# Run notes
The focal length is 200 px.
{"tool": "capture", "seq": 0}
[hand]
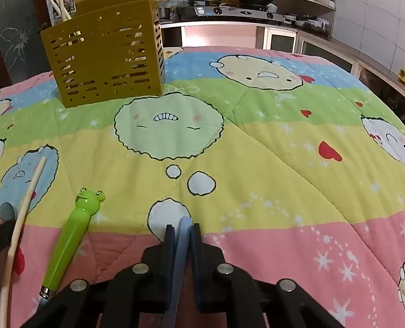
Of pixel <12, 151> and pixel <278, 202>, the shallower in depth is pixel <278, 202>.
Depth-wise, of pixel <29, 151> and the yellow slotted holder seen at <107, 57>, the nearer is pixel <29, 151>.
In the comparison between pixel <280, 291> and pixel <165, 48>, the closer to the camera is pixel <280, 291>.
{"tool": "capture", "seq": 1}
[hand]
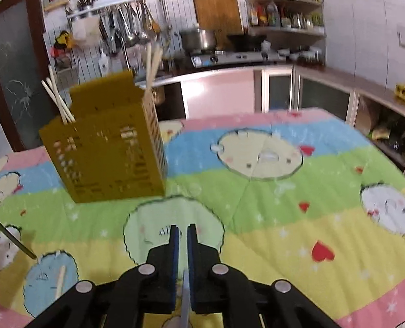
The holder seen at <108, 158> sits 23.3 centimeters from the camera.
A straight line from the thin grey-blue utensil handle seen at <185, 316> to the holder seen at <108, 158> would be 19.7 centimeters long.
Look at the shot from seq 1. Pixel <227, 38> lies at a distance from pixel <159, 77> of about 70.6 centimeters.
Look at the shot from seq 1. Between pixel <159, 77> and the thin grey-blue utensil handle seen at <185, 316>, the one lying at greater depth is pixel <159, 77>.
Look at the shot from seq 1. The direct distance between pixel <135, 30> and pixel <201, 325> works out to 162.6 centimeters.
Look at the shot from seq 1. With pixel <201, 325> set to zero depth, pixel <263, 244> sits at 6.0 centimeters.
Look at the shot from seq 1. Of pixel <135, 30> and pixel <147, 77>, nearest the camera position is pixel <147, 77>.
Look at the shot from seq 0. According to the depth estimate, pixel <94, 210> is 12.6 centimeters from the camera.
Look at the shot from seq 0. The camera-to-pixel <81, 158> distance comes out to 16.4 centimeters.
